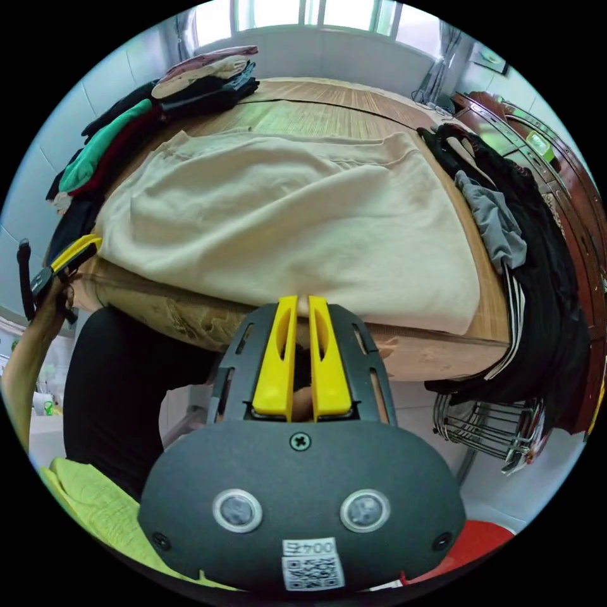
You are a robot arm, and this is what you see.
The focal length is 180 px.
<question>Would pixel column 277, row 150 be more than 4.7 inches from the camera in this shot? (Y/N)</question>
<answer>Y.</answer>
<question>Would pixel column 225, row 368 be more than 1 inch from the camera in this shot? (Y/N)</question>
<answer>Y.</answer>
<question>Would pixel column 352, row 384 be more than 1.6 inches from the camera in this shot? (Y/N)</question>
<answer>Y.</answer>
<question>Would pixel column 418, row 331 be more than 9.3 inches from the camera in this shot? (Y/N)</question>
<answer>N.</answer>
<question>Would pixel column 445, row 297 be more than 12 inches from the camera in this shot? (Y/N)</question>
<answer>N.</answer>
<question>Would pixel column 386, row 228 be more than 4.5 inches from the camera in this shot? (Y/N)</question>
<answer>Y.</answer>
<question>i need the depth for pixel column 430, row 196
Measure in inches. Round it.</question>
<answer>8 inches.</answer>
